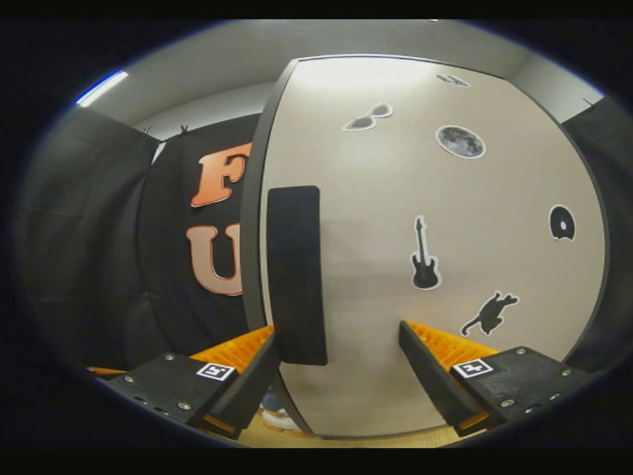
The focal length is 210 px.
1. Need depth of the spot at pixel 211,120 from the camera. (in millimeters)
About 879 mm from the camera.
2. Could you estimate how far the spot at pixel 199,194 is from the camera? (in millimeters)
Maybe 718 mm.
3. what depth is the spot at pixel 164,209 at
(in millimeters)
757 mm or so.
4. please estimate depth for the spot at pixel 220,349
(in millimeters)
The depth is 96 mm.
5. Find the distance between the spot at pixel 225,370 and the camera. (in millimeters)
The depth is 67 mm.
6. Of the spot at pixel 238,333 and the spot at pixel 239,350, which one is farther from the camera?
Probably the spot at pixel 238,333.
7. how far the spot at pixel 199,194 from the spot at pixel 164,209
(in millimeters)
I get 248 mm.
